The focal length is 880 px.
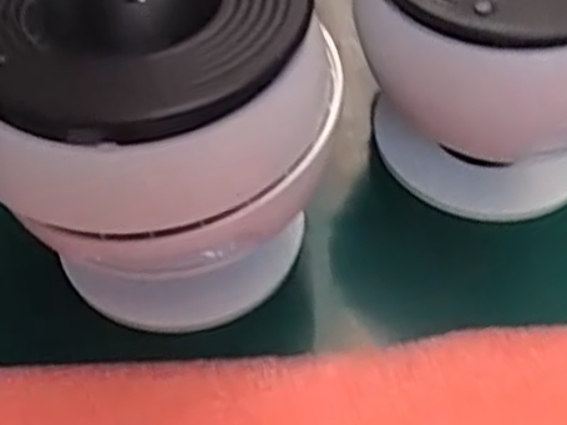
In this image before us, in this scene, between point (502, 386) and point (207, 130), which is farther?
point (502, 386)

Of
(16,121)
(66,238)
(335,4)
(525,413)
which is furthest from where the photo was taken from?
(335,4)

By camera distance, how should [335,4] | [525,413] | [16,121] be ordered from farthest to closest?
[335,4] → [525,413] → [16,121]

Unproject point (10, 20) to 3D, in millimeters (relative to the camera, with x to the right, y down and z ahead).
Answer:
(-77, -54, 246)

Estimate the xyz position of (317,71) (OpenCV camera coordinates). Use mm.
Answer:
(10, -42, 261)

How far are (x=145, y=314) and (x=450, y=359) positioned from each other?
0.106 m

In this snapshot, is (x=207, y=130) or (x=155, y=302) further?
(x=155, y=302)

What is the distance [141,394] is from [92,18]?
127 millimetres

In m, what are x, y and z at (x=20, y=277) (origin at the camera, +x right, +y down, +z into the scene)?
(-0.141, 0.034, 0.479)

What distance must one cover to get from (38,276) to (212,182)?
265 millimetres

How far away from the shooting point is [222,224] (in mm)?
252

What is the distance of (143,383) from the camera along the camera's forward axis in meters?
0.298

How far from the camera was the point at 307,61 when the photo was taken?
0.253m

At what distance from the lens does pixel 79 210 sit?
0.239 metres

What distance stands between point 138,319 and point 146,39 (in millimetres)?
117

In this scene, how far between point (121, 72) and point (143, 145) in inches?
0.78

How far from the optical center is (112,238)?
9.78 inches

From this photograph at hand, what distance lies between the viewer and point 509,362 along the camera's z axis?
0.296 m

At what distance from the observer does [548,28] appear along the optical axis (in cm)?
26.0

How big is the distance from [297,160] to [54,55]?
7.4cm

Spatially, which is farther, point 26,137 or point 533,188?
point 533,188

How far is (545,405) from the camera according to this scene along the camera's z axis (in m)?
0.286

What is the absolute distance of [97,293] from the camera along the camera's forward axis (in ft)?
0.992
